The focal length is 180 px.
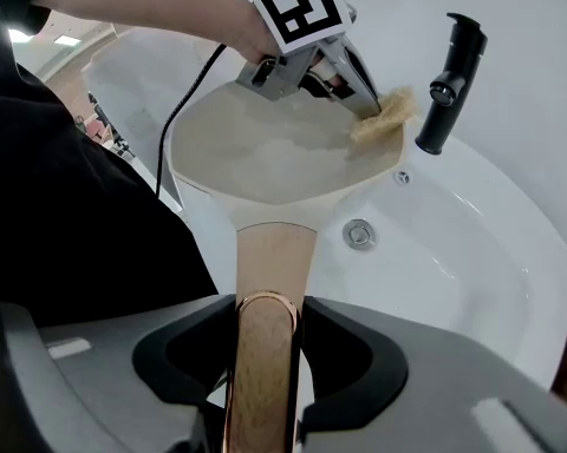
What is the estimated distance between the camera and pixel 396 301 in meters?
0.223

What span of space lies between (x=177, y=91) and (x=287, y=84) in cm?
27.8

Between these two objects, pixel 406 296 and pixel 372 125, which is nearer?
pixel 372 125

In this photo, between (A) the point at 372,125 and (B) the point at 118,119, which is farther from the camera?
(B) the point at 118,119

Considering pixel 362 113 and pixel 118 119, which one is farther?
pixel 118 119

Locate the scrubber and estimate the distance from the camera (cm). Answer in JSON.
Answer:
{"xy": [386, 117], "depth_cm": 17.1}

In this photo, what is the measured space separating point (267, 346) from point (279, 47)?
22.2cm

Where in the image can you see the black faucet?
(447, 87)

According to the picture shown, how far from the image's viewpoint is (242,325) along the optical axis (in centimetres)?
8.5

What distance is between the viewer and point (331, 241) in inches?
11.20

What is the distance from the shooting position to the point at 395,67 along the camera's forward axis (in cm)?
23.8

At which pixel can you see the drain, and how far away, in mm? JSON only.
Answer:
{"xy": [360, 230], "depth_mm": 281}

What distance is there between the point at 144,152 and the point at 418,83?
23.13 inches

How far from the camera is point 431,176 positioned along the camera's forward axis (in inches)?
8.28

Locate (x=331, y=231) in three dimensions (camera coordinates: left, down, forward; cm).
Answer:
(-7.9, 0.9, 29.0)

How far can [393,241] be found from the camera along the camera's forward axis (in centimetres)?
25.6

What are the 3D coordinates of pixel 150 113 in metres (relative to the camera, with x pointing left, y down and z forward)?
(0.274, -0.231, 0.272)

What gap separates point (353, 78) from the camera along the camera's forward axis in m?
0.145

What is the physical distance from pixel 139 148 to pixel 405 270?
56.1cm

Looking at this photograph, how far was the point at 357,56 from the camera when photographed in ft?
0.514
